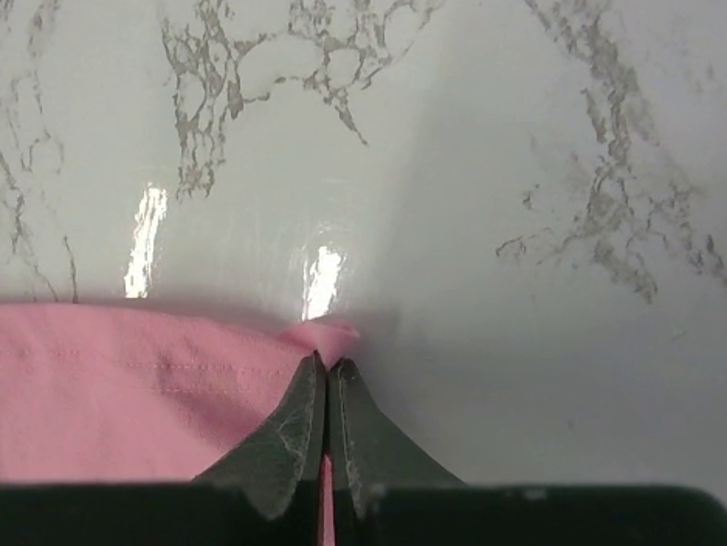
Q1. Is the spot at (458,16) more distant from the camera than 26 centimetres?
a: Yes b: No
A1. b: No

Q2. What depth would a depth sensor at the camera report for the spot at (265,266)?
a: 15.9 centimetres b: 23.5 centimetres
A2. a: 15.9 centimetres

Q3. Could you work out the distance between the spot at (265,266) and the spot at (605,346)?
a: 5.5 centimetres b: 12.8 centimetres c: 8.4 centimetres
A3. c: 8.4 centimetres

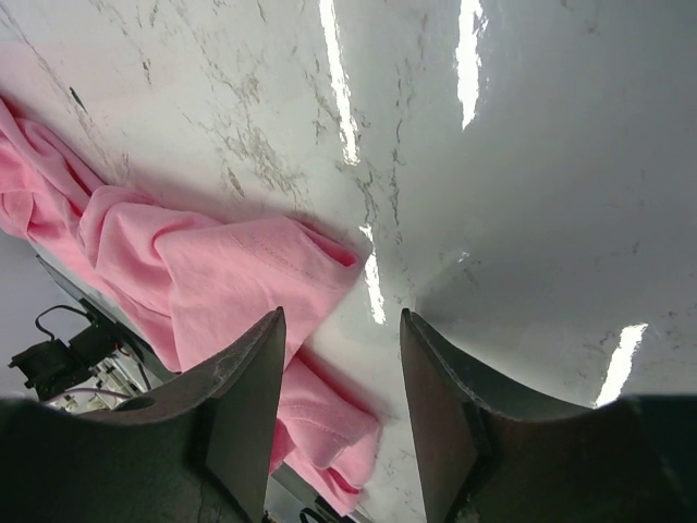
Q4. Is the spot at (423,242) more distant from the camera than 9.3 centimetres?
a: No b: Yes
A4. b: Yes

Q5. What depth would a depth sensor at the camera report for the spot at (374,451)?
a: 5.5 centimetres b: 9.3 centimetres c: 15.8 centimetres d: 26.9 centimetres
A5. d: 26.9 centimetres

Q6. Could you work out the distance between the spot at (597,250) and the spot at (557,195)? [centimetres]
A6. 1.5 centimetres

